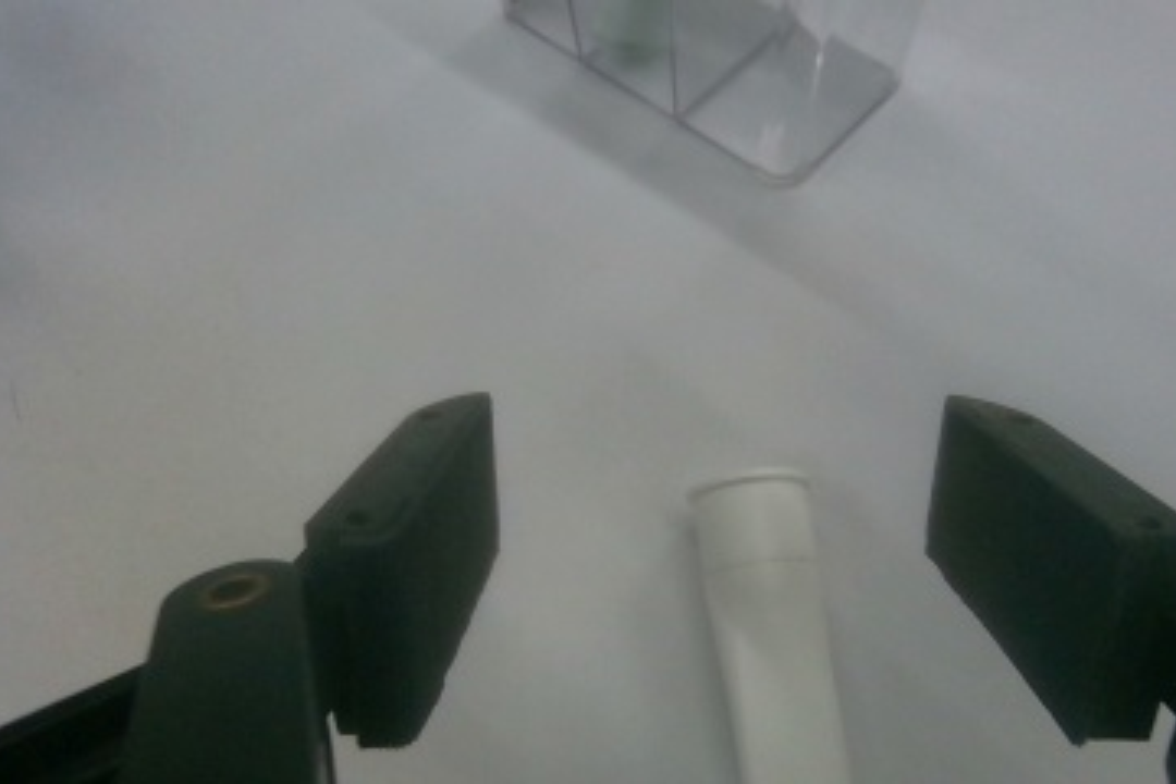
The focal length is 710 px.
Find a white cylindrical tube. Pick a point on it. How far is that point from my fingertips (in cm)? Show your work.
Where the fingertips would meet: at (705, 433), depth ≈ 11.2 cm
White cylindrical tube: at (769, 622), depth ≈ 13.6 cm
Ahead = object depth - fingertip depth = 13.6 - 11.2 = 2.4 cm
Right of the fingertips ≈ 1.4 cm
Down from the fingertips ≈ 3.8 cm
Total distance = √(ahead² + right² + down²) = √(2.4² + 1.4² + 3.8²) = 4.7 cm
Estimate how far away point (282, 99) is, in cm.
23.8
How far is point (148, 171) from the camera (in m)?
0.229
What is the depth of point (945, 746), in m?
0.145
